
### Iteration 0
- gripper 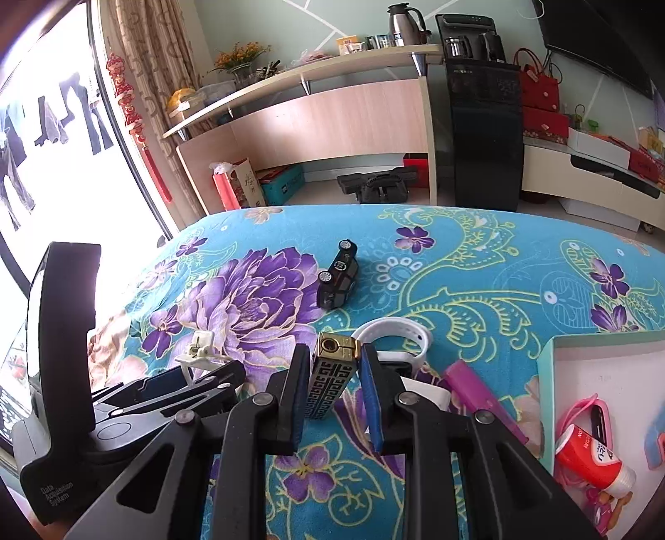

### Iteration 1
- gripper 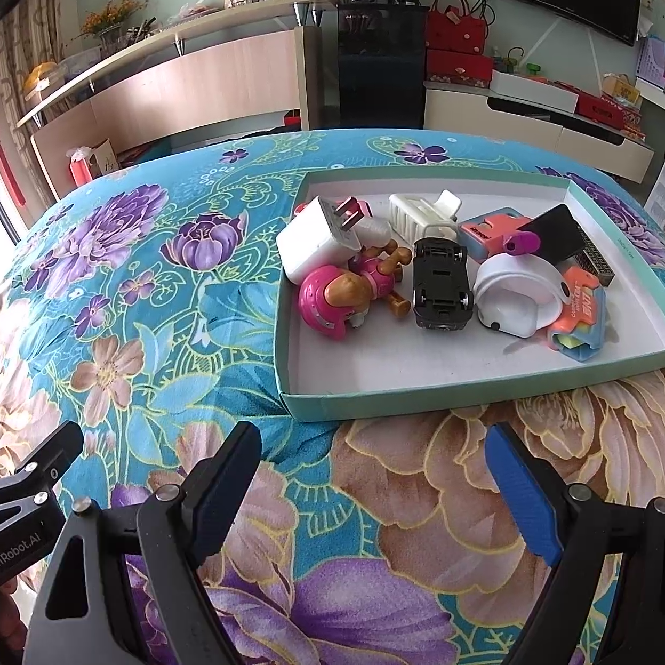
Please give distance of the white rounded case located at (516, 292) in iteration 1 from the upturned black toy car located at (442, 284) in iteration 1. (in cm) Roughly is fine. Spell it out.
Five centimetres
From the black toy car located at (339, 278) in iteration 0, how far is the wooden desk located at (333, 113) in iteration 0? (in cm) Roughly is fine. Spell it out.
One hundred twenty-eight centimetres
